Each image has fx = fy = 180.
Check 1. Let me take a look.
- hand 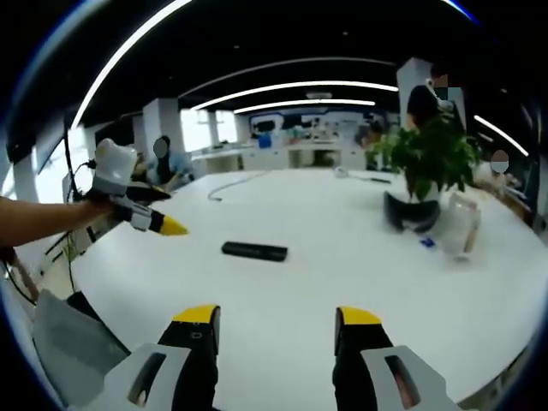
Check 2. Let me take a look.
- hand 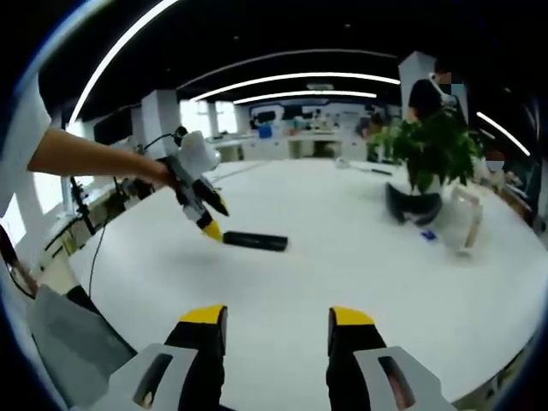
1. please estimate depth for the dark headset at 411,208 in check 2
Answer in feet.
1.2 ft
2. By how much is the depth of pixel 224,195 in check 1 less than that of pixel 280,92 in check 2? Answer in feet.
11.1 ft
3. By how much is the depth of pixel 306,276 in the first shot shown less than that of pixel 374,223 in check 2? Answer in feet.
0.3 ft
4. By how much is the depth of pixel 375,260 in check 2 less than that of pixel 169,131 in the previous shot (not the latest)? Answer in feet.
8.7 ft
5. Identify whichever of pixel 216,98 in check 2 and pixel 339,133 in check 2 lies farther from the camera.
pixel 216,98 in check 2
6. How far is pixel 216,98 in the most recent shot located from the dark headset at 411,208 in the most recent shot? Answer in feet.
18.7 ft
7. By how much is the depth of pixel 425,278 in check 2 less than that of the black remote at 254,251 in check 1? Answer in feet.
0.5 ft
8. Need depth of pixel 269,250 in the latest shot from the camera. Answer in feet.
1.2 ft
